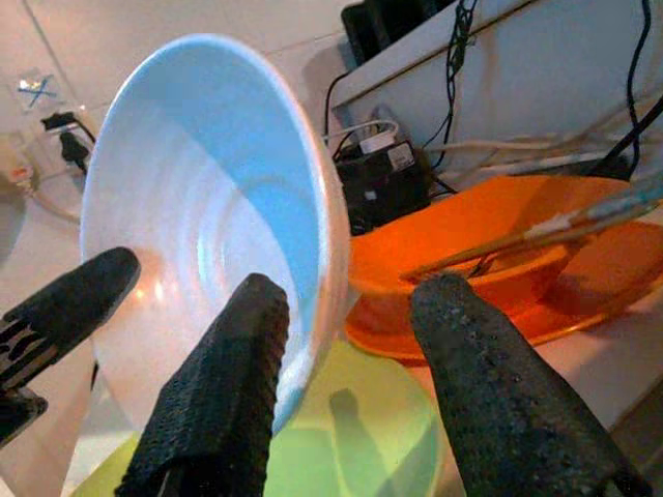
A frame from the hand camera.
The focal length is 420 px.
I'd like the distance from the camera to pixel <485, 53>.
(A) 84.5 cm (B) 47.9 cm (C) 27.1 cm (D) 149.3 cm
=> (B)
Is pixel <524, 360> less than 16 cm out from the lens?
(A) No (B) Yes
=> (B)
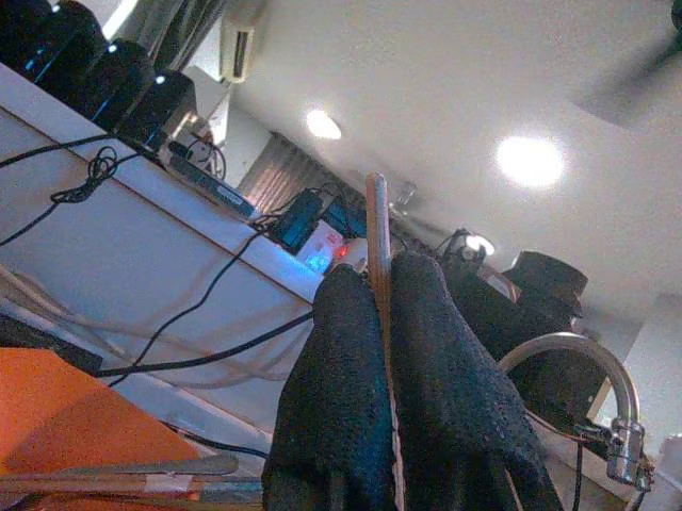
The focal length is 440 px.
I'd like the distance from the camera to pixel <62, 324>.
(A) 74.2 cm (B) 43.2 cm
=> (B)
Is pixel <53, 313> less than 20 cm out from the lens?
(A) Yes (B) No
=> (B)
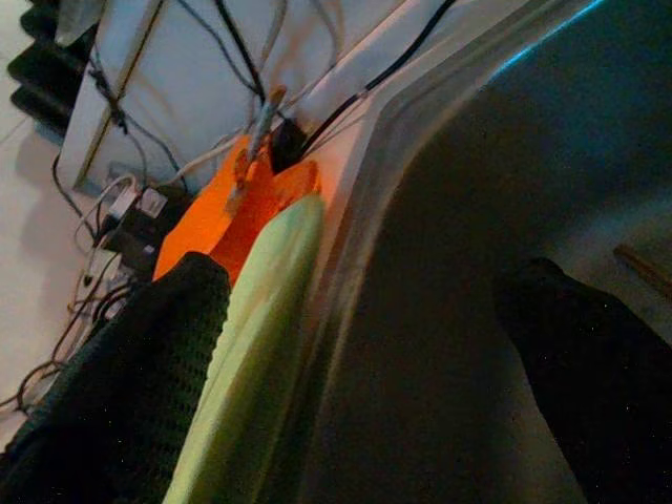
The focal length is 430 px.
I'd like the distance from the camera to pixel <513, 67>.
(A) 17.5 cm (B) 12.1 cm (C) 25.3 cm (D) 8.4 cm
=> (C)
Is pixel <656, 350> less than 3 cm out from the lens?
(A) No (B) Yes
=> (A)
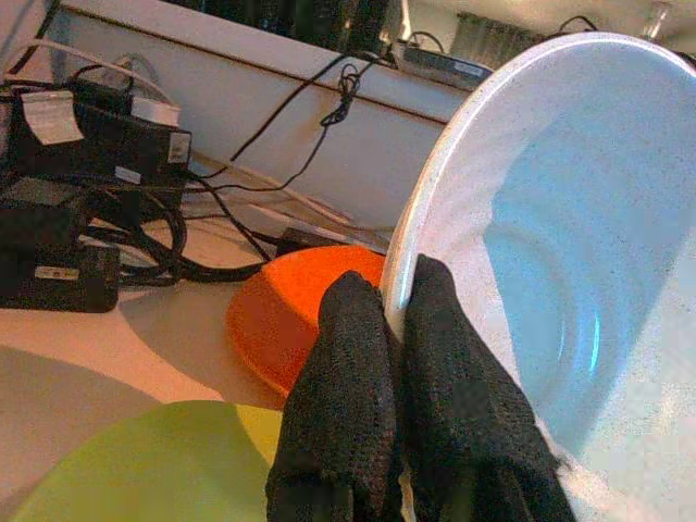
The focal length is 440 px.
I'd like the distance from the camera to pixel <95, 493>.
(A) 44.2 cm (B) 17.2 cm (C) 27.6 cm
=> (B)
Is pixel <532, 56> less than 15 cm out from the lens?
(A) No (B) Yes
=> (B)
